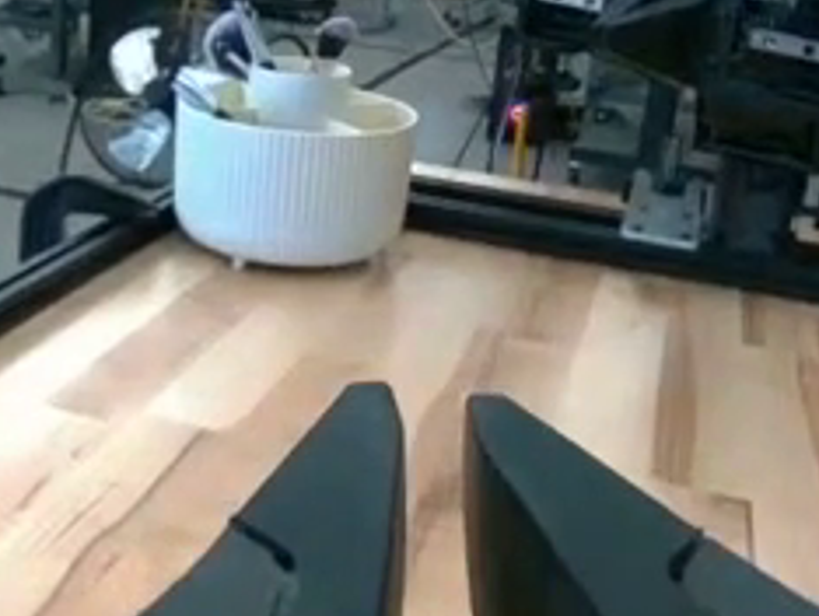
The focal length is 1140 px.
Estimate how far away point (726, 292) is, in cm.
52.5
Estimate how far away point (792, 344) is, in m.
0.48
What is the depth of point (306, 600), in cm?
6.6
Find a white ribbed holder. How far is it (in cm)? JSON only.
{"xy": [288, 194], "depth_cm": 50.0}
